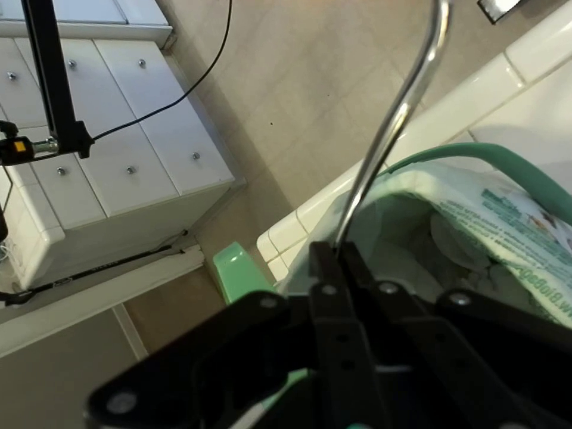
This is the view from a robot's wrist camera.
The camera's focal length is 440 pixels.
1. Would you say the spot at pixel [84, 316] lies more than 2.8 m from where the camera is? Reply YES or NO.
NO.
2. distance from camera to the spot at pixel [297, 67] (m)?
1.70
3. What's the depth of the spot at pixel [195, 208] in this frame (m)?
1.99
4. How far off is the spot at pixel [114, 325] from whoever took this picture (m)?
3.09
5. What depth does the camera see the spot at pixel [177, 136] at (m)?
1.84
